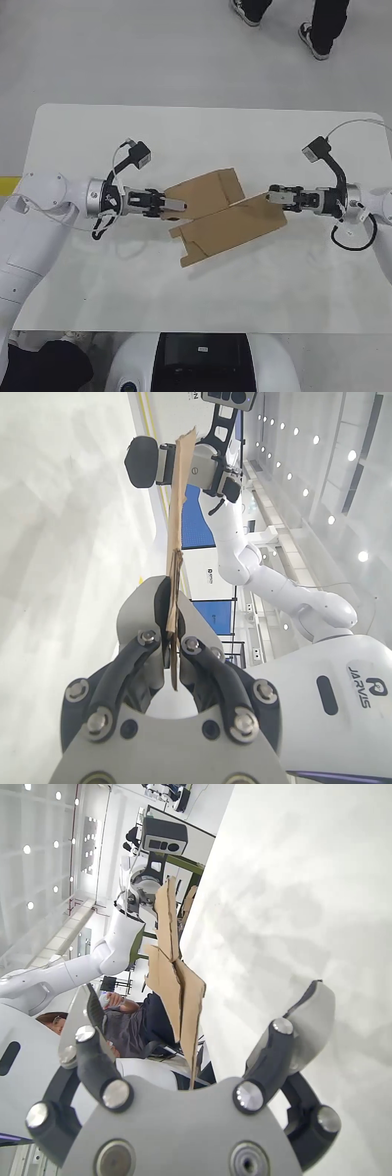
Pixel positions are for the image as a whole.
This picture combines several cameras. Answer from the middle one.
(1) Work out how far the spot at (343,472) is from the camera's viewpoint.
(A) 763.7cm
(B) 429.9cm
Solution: (B)
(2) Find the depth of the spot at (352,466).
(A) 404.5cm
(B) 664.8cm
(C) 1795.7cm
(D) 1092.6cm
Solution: (A)
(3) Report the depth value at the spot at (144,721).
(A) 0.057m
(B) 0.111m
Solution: (A)
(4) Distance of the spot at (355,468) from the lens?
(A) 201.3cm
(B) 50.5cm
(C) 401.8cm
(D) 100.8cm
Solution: (C)
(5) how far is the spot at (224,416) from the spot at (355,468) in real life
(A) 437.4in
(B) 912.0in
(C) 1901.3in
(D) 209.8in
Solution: (D)
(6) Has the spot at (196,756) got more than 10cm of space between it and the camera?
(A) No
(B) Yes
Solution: (A)
